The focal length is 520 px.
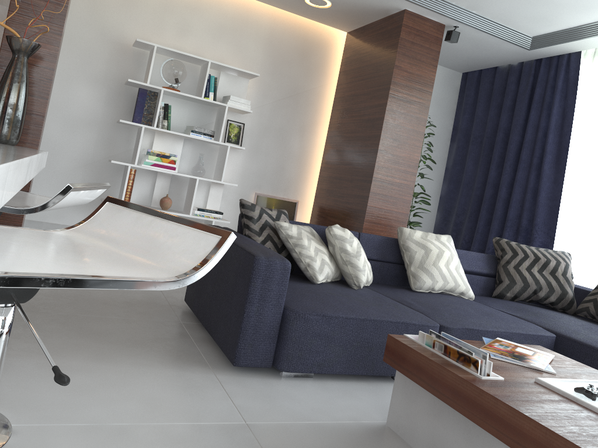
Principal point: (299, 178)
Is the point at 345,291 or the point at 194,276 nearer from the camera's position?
the point at 194,276

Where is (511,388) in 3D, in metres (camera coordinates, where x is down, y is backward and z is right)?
(0.63, -1.53, 0.63)

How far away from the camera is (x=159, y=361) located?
211 cm

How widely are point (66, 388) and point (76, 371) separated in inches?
5.8

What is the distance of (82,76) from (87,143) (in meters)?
0.59

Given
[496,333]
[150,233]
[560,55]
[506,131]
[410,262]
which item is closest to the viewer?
[150,233]

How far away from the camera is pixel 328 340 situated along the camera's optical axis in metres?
2.24

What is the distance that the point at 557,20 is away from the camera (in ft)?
13.6

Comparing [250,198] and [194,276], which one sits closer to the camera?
[194,276]

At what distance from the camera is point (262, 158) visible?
17.4ft

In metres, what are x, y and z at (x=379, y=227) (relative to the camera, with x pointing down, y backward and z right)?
(0.44, -4.56, 0.71)

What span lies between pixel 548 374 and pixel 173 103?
3.99 metres

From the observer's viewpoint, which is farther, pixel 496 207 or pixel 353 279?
pixel 496 207

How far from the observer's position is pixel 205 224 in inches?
34.3

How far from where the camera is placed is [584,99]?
187 inches

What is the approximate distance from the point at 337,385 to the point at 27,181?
1.65 metres

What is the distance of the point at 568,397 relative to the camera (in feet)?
5.09

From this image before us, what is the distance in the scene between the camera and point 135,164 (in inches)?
177

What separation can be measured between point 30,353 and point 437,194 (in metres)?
4.95

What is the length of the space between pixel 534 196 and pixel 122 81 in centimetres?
403

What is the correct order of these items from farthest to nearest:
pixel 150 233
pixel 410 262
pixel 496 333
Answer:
pixel 410 262, pixel 496 333, pixel 150 233

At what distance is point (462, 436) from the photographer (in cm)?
160

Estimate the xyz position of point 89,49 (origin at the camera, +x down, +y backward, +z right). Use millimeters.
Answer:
(-1145, -4584, -1860)
